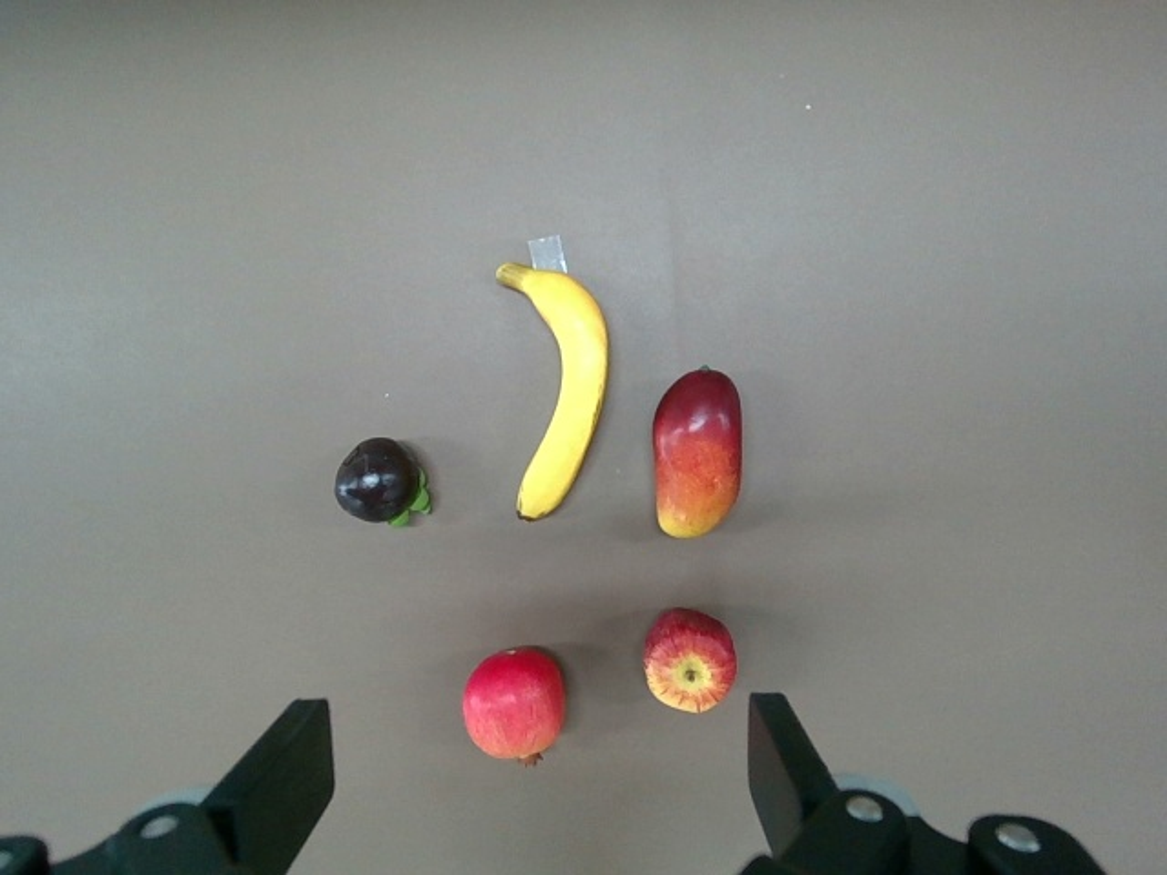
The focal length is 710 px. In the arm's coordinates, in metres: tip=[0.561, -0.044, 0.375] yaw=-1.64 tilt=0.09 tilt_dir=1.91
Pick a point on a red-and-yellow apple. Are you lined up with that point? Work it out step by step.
Red-and-yellow apple: at (688, 658)
Where the gripper would land: (618, 464)
Error right in the picture ≈ 0.050 m
Error up in the picture ≈ -0.130 m
Picture right, in the arm's axes = (cos(yaw), sin(yaw)) = (cos(-1.64), sin(-1.64)) = (-0.069, -0.998)
Picture up, in the arm's axes = (-sin(yaw), cos(yaw)) = (0.998, -0.069)
Move = error right · picture right + error up · picture up = 0.050 · (-0.069, -0.998) + (-0.130) · (0.998, -0.069) = (-0.133, -0.041) m
Goal = tip + move = (0.561, -0.044) + (-0.133, -0.041) = (0.428, -0.085) m
Distance to move = √((-0.133)² + (-0.041)²) = 0.139 m
Lined up (within 0.02 m)? 0.139 ≥ 0.02, so no
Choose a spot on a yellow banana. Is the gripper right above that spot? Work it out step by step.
Yellow banana: at (564, 394)
Where the gripper would land: (618, 464)
Error right in the picture ≈ -0.037 m
Error up in the picture ≈ 0.056 m
Picture right, in the arm's axes = (cos(yaw), sin(yaw)) = (cos(-1.64), sin(-1.64)) = (-0.069, -0.998)
Picture up, in the arm's axes = (-sin(yaw), cos(yaw)) = (0.998, -0.069)
Move = error right · picture right + error up · picture up = -0.037 · (-0.069, -0.998) + 0.056 · (0.998, -0.069) = (0.058, 0.033) m
Goal = tip + move = (0.561, -0.044) + (0.058, 0.033) = (0.619, -0.011) m
Distance to move = √(0.058² + 0.033²) = 0.067 m
Lined up (within 0.02 m)? 0.067 ≥ 0.02, so no
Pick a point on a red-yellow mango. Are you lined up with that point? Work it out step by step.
Red-yellow mango: at (697, 451)
Where the gripper would land: (618, 464)
Error right in the picture ≈ 0.056 m
Error up in the picture ≈ 0.017 m
Picture right, in the arm's axes = (cos(yaw), sin(yaw)) = (cos(-1.64), sin(-1.64)) = (-0.069, -0.998)
Picture up, in the arm's axes = (-sin(yaw), cos(yaw)) = (0.998, -0.069)
Move = error right · picture right + error up · picture up = 0.056 · (-0.069, -0.998) + 0.017 · (0.998, -0.069) = (0.013, -0.057) m
Goal = tip + move = (0.561, -0.044) + (0.013, -0.057) = (0.574, -0.101) m
Distance to move = √(0.013² + (-0.057)²) = 0.058 m
Lined up (within 0.02 m)? 0.058 ≥ 0.02, so no
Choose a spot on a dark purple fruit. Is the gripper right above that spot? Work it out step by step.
Dark purple fruit: at (380, 480)
Where the gripper would land: (618, 464)
Error right in the picture ≈ -0.167 m
Error up in the picture ≈ -0.003 m
Picture right, in the arm's axes = (cos(yaw), sin(yaw)) = (cos(-1.64), sin(-1.64)) = (-0.069, -0.998)
Picture up, in the arm's axes = (-sin(yaw), cos(yaw)) = (0.998, -0.069)
Move = error right · picture right + error up · picture up = -0.167 · (-0.069, -0.998) + (-0.003) · (0.998, -0.069) = (0.009, 0.167) m
Goal = tip + move = (0.561, -0.044) + (0.009, 0.167) = (0.570, 0.123) m
Distance to move = √(0.009² + 0.167²) = 0.167 m
Lined up (within 0.02 m)? 0.167 ≥ 0.02, so no
